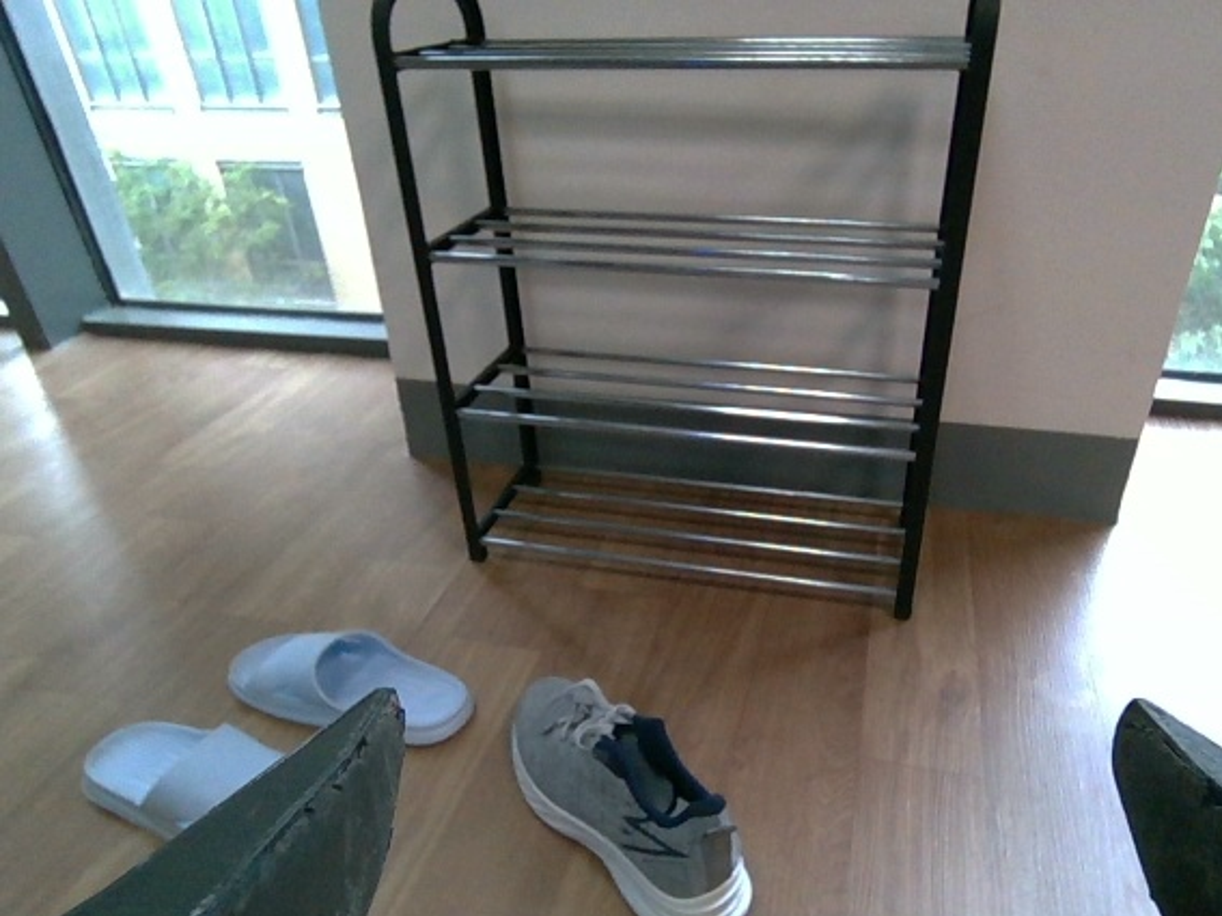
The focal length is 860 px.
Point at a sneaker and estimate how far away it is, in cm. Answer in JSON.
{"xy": [606, 781], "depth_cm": 63.6}
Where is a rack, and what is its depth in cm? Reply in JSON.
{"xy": [736, 526], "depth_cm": 107.8}
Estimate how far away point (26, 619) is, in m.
0.952
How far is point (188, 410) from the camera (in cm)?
139.1
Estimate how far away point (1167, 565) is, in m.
1.002
